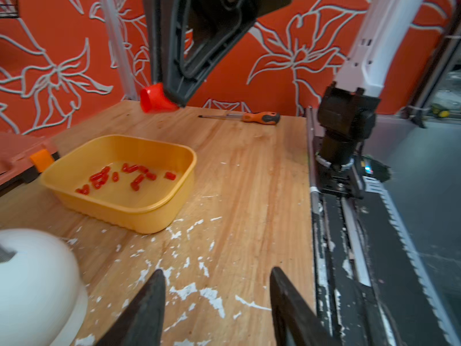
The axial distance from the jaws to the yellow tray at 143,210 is 0.14 metres.
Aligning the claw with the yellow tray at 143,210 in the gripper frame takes 0.09 metres to the left and 0.07 metres down.
